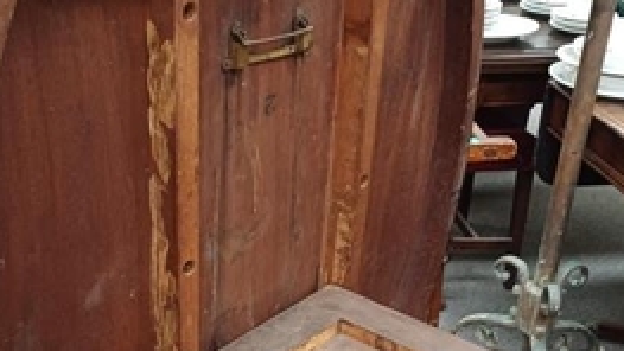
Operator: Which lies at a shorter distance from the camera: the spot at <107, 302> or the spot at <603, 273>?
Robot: the spot at <107, 302>
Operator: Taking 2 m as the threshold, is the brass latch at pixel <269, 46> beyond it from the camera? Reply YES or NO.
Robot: NO
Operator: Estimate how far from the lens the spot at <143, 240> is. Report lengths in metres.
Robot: 1.4 m
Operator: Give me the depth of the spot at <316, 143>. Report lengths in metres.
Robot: 1.6 m
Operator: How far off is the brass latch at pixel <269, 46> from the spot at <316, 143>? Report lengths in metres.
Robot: 0.2 m
